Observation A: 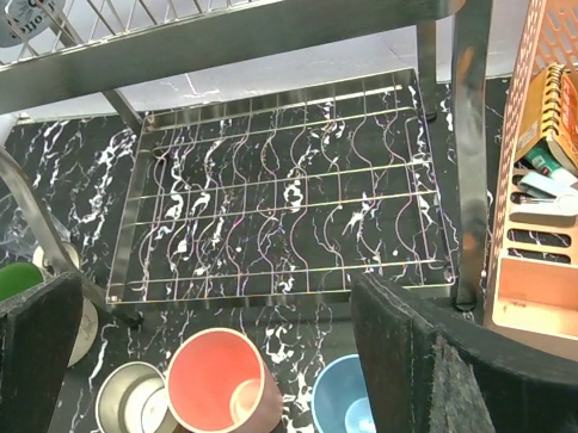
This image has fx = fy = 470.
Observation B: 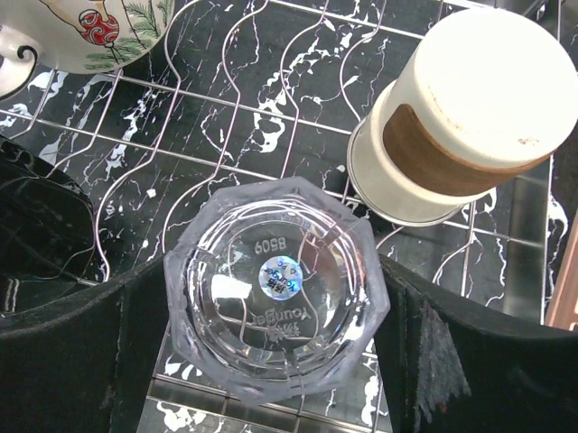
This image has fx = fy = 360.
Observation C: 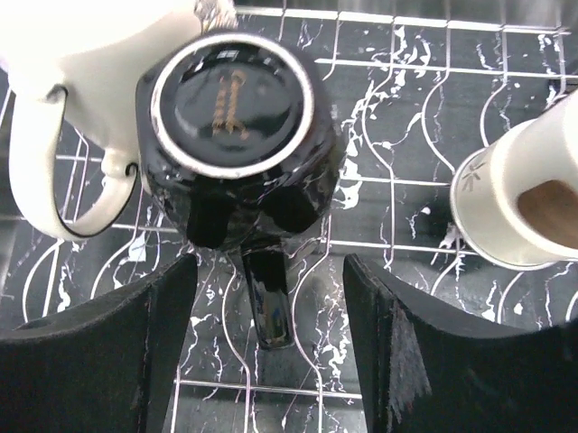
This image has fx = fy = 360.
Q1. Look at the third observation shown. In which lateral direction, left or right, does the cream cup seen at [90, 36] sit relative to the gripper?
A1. Left.

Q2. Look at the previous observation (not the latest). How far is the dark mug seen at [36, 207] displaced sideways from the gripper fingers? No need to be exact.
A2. Looks like 10 centimetres to the left.

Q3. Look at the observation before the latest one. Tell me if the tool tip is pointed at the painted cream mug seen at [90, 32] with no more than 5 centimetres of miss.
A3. No.

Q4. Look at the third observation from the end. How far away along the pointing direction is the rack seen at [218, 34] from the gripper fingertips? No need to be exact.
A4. 14 centimetres from the fingertips.

